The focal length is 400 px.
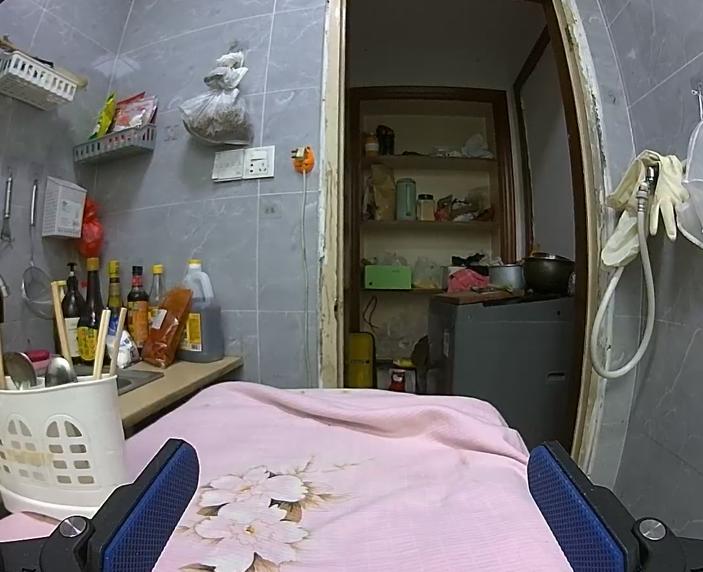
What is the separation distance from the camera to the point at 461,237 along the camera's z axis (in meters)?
2.238

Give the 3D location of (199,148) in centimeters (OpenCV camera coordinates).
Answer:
(-41.9, -38.9, 101.0)

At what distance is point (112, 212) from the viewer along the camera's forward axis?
104.7 centimetres

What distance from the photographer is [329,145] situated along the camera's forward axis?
38.66 inches

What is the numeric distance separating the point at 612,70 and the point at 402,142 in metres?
1.517

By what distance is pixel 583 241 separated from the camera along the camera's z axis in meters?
0.974

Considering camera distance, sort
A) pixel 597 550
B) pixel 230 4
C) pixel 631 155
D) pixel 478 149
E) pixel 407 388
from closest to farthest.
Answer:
pixel 597 550
pixel 631 155
pixel 230 4
pixel 407 388
pixel 478 149

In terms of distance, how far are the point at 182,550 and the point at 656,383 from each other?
1.024 metres

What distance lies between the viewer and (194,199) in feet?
3.319

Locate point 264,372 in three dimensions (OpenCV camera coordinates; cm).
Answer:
(-22.6, 22.0, 99.7)

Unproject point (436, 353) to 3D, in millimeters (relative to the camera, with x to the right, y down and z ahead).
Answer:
(343, 268, 1567)

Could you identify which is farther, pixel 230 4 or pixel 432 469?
pixel 230 4

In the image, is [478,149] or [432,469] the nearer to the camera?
[432,469]

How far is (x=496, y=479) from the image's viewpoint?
0.345m

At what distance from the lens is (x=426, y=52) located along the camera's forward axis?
2.063 meters

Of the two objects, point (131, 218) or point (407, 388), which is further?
point (407, 388)

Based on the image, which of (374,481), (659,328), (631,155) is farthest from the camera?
(631,155)

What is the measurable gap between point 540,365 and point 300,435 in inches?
42.94

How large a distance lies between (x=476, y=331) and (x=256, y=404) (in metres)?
0.903

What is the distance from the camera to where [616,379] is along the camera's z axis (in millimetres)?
868

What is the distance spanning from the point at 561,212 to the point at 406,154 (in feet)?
3.332

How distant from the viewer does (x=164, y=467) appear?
0.284ft

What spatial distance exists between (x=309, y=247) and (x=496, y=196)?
1554 mm
